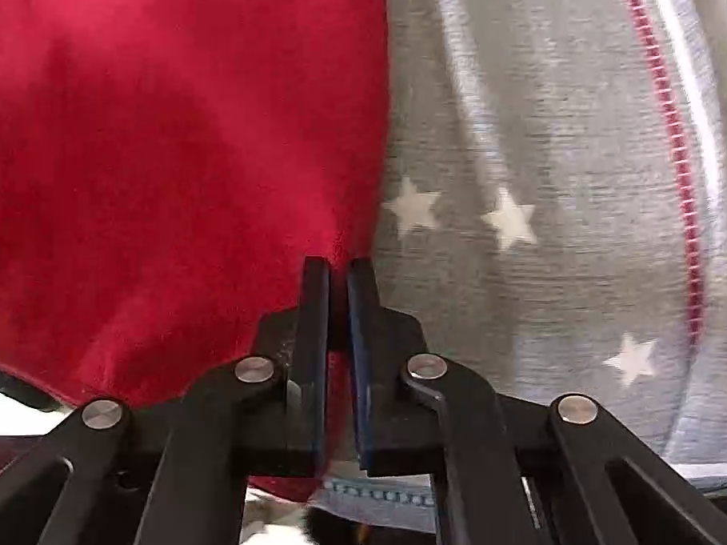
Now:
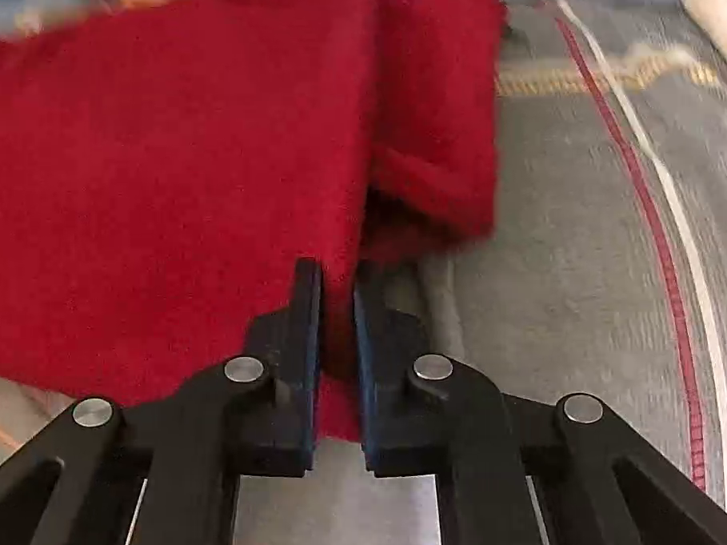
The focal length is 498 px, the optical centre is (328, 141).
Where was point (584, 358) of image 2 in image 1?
out of view
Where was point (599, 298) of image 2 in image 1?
out of view
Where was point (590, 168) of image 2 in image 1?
out of view
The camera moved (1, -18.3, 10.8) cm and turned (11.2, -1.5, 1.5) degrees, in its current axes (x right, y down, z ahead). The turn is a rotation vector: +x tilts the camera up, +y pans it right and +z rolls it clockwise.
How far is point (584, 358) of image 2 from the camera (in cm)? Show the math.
Same point in image 1: out of view, so can't triangulate
Depth by eye ≈ 12.1 cm
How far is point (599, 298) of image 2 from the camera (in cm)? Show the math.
Same point in image 1: out of view, so can't triangulate
Depth by eye ≈ 13.1 cm
